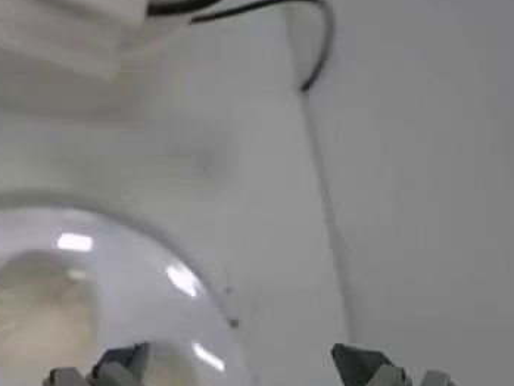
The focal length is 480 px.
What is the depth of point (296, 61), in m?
0.51
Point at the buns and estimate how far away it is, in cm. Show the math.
Position in the image: (34, 313)
Endpoints: (36, 252), (36, 377)
Apparent size = 377 - 252 = 125 px
True size ~ 8.8 cm
Distance from the camera = focal length * true size / apparent size = 480 * 8.8 / 125 = 33.8 cm
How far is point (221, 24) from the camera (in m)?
0.47
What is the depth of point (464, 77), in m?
0.44
